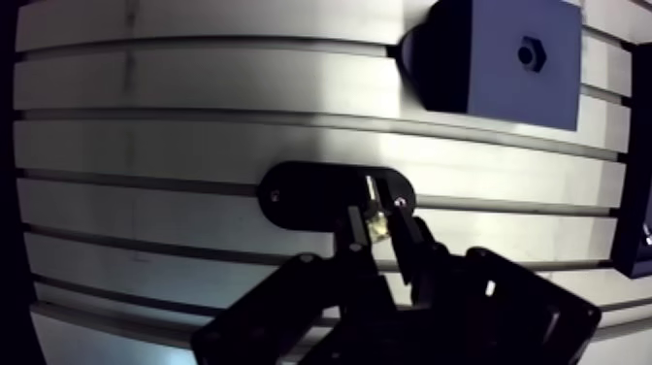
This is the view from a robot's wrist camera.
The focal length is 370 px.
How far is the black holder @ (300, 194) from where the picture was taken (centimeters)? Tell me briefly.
Roughly 23.7cm from the viewpoint.
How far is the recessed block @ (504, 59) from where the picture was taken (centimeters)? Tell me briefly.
Roughly 16.4cm from the viewpoint.
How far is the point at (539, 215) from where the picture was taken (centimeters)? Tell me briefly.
Roughly 25.4cm from the viewpoint.
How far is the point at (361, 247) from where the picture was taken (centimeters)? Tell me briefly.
Roughly 13.8cm from the viewpoint.
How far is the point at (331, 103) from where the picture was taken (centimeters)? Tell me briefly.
Roughly 23.8cm from the viewpoint.
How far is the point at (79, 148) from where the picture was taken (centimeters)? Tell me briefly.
Roughly 24.6cm from the viewpoint.
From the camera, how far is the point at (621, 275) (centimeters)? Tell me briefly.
26.6cm.
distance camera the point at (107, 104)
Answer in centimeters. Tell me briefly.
Somewhere near 23.8cm.
